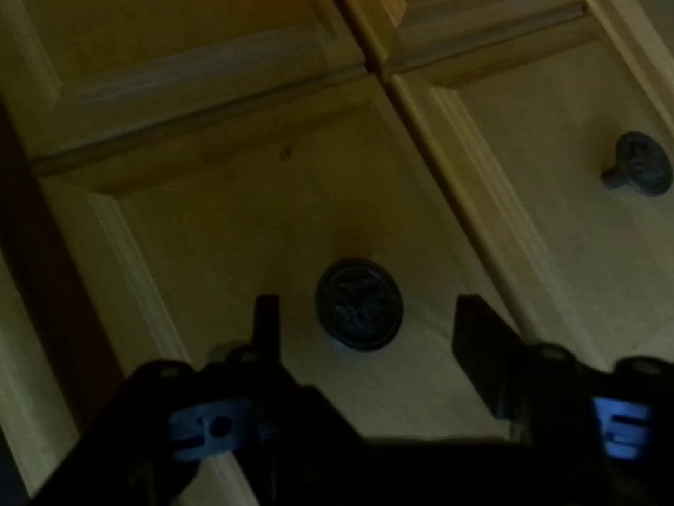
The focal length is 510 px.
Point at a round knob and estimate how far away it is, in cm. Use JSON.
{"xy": [359, 303], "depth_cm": 16.4}
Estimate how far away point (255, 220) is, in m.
0.18
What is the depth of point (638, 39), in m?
0.27
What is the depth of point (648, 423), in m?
0.11
